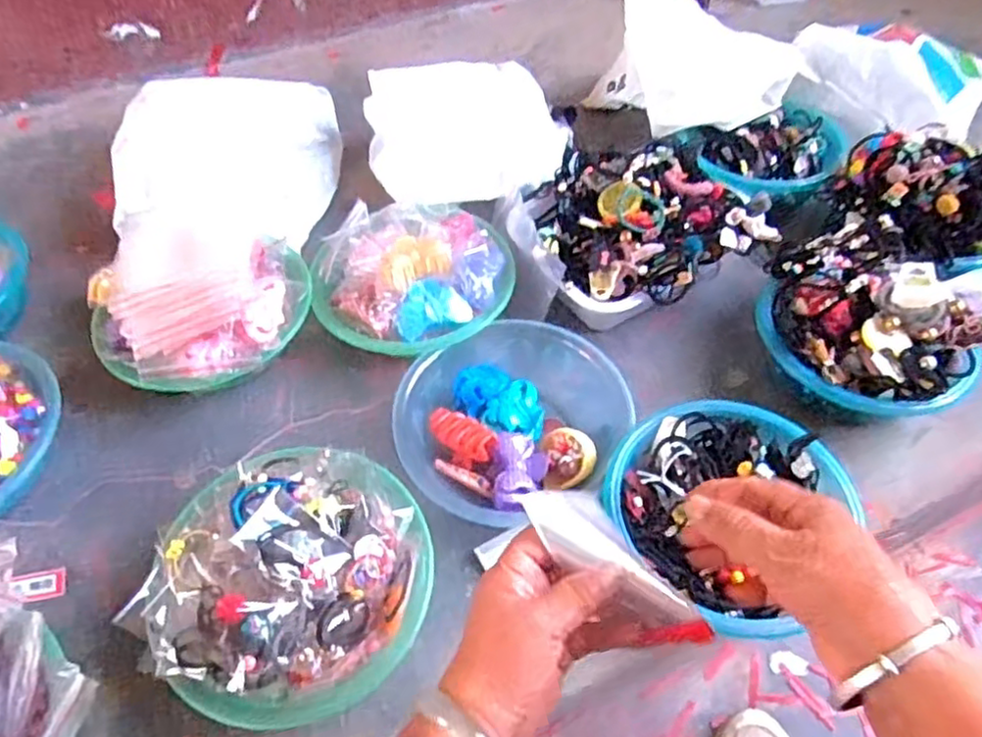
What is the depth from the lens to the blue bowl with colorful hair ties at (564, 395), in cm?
72.7
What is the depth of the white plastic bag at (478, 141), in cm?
98.6
